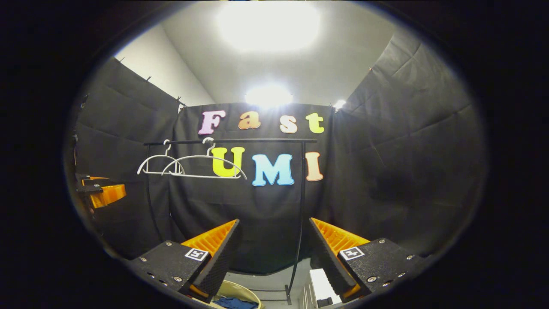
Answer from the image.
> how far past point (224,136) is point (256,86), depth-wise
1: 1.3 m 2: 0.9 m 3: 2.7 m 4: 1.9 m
1
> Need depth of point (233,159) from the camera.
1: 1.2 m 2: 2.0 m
1
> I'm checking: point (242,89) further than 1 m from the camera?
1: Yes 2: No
1
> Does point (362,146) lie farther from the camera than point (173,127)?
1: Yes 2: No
2
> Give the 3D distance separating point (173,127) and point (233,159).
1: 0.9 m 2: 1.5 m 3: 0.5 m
1
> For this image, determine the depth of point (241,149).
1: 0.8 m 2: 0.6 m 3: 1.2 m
3
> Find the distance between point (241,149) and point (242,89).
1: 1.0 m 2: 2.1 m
2
